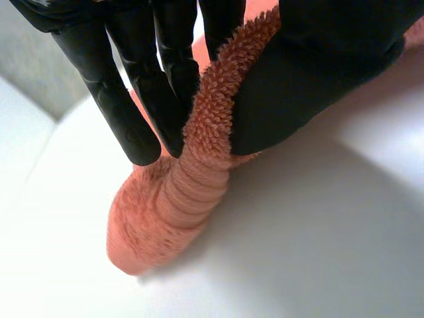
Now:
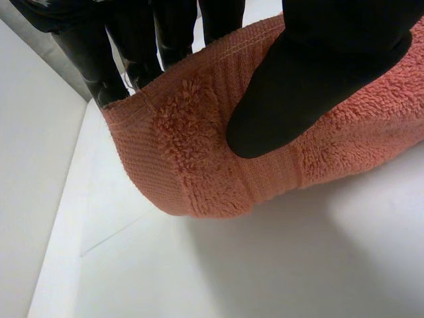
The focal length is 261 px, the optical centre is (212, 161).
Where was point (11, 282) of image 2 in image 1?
out of view
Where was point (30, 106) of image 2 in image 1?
out of view
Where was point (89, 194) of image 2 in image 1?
[26, 232]
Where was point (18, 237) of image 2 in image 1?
out of view
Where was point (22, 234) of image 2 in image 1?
out of view
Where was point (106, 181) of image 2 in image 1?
[47, 215]
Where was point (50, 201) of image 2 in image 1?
out of view
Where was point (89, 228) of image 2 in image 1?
[12, 276]
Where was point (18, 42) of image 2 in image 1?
out of view
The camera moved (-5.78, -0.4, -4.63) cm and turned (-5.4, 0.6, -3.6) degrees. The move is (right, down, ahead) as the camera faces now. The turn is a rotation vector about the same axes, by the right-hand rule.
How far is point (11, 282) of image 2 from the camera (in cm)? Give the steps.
In image 1: out of view, so can't triangulate
Estimated depth ≈ 26.2 cm
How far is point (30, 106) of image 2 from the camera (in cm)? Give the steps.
In image 1: out of view, so can't triangulate
Estimated depth ≈ 46.1 cm
